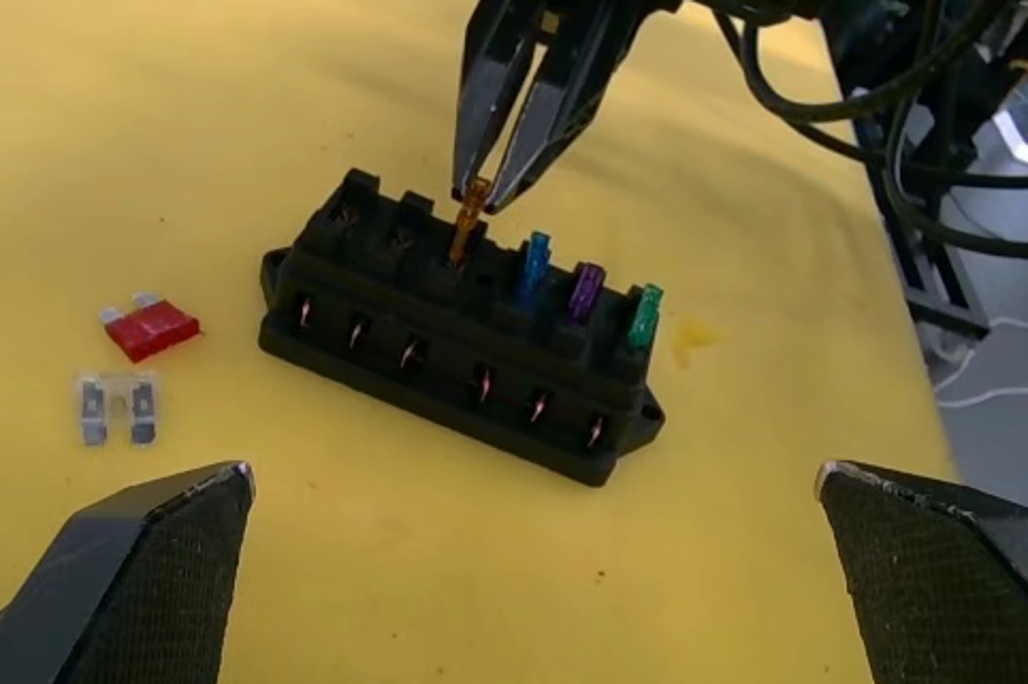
Taking min over x of the image's centre point and the grey fuse located at <118, 410>, which would be picked, the centre or the object? Answer: the object
Is the tan fuse located at <468, 226>'s pixel column index in the image lower than the red fuse located at <148, 327>'s? Answer: no
Which side of the tan fuse located at <468, 226>, left or right from the camera's view, can a gripper come in from sideways with no risk of bumping the red fuse located at <148, 327>? Answer: right
With the camera turning rightward, would whatever is at the centre of the current view leave the shot earlier or later than the grey fuse located at <118, 410>? Answer: later
